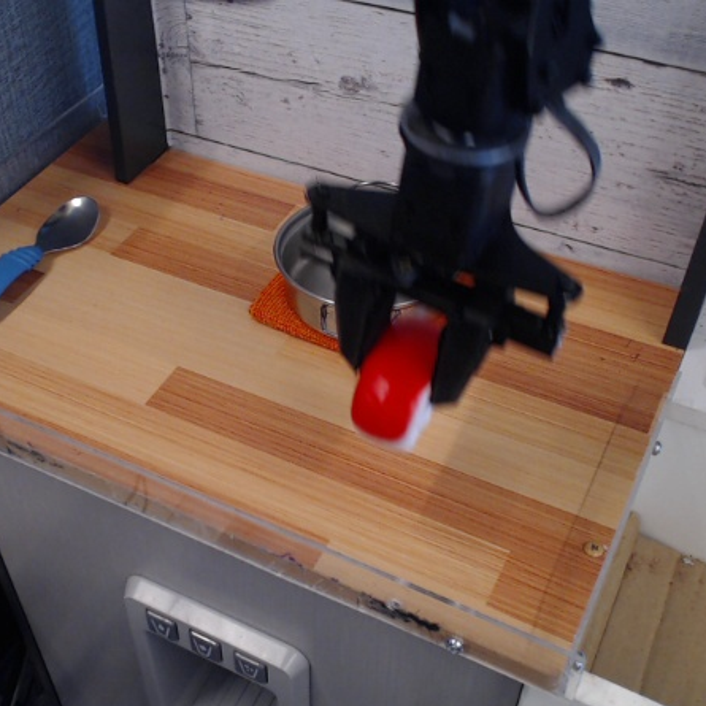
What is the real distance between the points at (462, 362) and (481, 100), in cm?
9.9
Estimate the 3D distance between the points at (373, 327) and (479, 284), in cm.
4.8
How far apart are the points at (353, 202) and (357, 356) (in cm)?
6.1
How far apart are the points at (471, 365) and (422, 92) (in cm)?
9.9
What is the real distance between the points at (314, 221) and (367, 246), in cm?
2.3
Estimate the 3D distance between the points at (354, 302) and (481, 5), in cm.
11.3
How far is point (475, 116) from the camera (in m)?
0.28
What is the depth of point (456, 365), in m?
0.35
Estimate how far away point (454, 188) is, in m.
0.30
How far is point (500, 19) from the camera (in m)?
0.28
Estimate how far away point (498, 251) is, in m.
0.33
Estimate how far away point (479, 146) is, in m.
0.29
